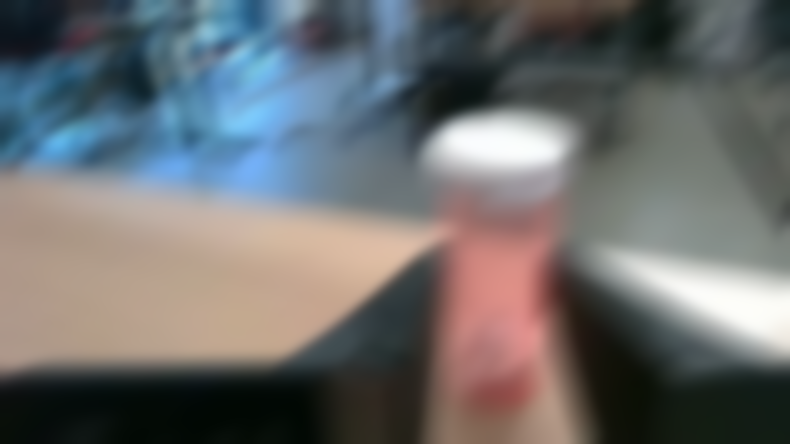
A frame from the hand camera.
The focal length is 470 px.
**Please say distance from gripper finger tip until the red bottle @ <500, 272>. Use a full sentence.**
The Euclidean distance from the gripper fingertips to the red bottle @ <500, 272> is 1.9 centimeters.

